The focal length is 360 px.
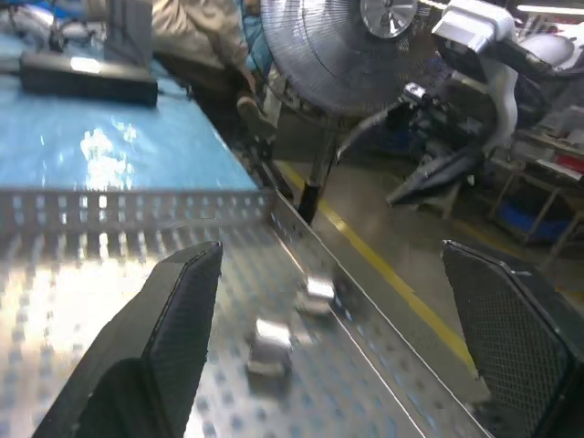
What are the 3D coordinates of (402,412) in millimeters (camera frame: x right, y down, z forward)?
(67, 117, 215)

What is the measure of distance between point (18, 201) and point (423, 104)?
360mm

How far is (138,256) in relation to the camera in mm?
289

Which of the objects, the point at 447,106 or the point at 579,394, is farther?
the point at 447,106

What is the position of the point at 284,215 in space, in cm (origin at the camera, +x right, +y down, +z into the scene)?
(-0.8, -0.5, 36.7)

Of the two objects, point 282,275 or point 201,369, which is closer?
point 201,369

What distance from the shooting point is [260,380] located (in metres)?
0.217

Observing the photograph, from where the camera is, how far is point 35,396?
17.6 centimetres

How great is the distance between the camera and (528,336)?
68 millimetres

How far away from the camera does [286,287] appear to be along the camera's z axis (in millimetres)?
296

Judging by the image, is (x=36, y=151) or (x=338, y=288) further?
(x=36, y=151)

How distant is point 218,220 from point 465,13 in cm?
26.8

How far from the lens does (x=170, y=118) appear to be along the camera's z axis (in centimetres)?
62.5

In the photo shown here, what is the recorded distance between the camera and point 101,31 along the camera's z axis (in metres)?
0.918

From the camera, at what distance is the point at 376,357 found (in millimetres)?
248

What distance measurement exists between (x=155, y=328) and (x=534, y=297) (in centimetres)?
7.2

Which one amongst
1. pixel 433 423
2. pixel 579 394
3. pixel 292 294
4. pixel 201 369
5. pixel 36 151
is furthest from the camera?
pixel 36 151

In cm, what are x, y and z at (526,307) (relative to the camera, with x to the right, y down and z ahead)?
(4.6, 1.7, 6.9)

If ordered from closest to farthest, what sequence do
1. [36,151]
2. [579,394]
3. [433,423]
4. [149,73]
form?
1. [579,394]
2. [433,423]
3. [36,151]
4. [149,73]

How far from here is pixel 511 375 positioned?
0.071m

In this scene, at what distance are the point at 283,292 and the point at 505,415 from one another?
0.742 ft

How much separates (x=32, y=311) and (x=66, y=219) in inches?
4.04

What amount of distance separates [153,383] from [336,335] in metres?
0.215
